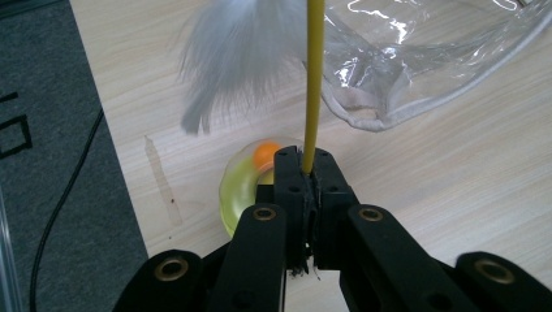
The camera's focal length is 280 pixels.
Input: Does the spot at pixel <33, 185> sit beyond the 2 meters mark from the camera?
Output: No
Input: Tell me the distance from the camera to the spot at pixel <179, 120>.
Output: Approx. 0.274 meters
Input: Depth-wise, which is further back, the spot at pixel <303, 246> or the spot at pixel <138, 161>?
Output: The spot at pixel <138, 161>
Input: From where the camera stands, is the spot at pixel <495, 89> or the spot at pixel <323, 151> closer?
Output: The spot at pixel <323, 151>
